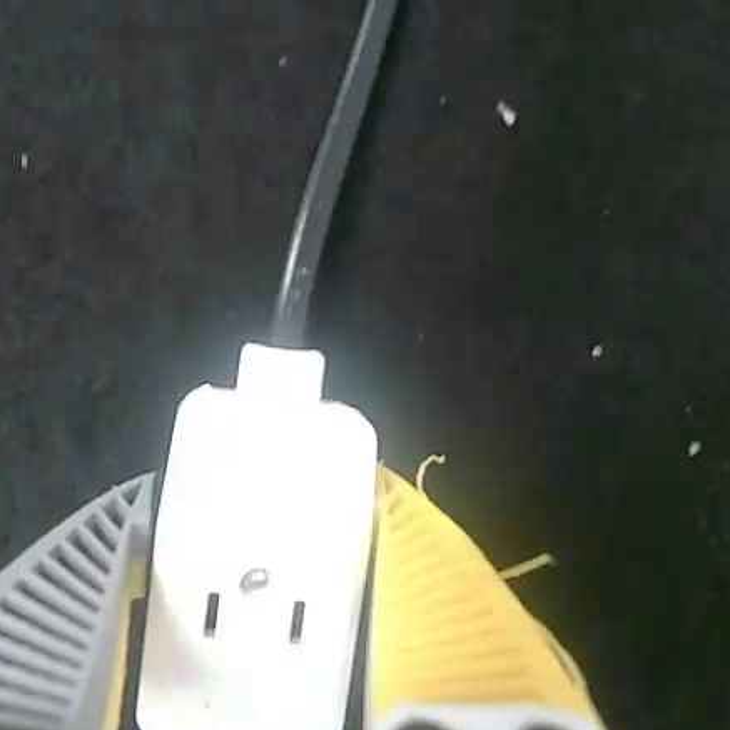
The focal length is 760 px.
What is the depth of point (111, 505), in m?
0.112
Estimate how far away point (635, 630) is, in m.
0.126
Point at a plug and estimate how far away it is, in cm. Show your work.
Position in the image: (263, 538)
Opposite edges: (154, 537), (366, 559)
Apparent size = √((366 − 154)² + (559 − 537)²) = 213 px
Actual size ≈ 2.9 cm
Depth = focal length × actual size ÷ apparent size = 760 × 2.9 ÷ 213 = 10.3 cm
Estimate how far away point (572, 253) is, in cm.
11.4
